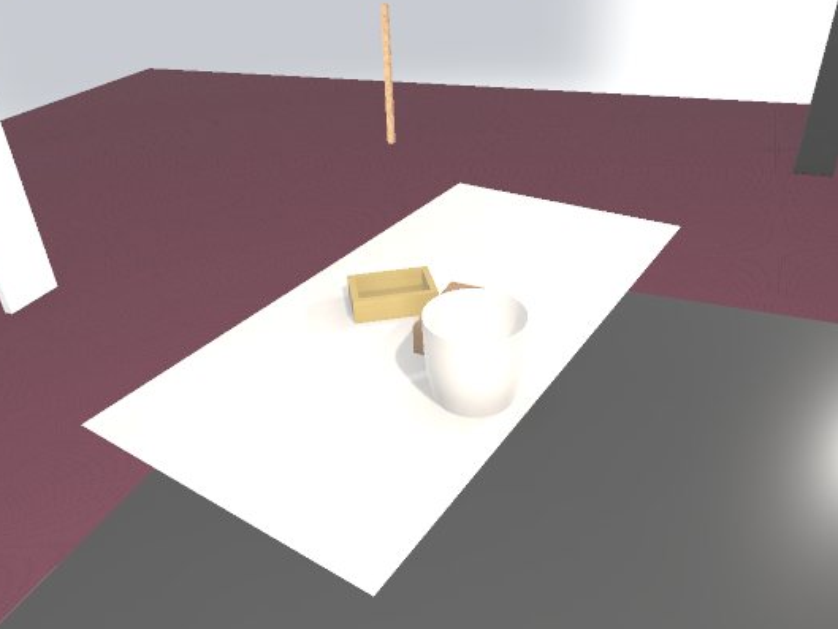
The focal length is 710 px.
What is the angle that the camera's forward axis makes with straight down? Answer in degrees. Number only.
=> 59
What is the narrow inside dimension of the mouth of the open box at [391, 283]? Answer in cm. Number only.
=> 4.9
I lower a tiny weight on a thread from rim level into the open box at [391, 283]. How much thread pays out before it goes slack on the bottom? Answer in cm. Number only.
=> 2.0
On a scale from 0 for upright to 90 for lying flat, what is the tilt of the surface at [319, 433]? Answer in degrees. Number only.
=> 90
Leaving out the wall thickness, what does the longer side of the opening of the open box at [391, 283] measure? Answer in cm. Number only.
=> 8.0
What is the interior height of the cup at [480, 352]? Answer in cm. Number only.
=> 8.0
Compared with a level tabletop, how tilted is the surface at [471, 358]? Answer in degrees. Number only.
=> 89
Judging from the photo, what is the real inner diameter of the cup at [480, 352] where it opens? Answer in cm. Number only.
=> 9.2
